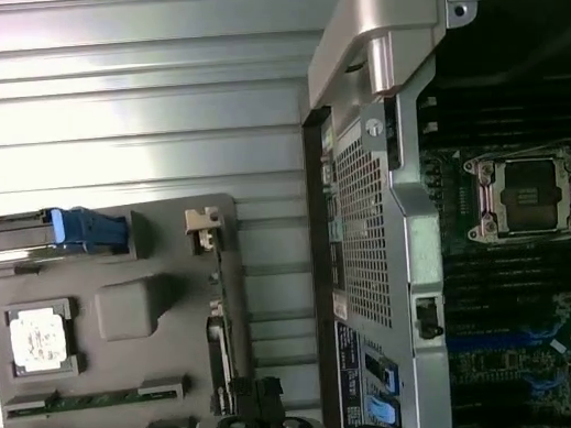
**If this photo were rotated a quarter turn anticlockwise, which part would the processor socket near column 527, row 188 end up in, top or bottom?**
top

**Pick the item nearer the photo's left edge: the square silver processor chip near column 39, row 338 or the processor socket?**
the square silver processor chip

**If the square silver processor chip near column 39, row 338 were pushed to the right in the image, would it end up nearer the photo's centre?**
yes

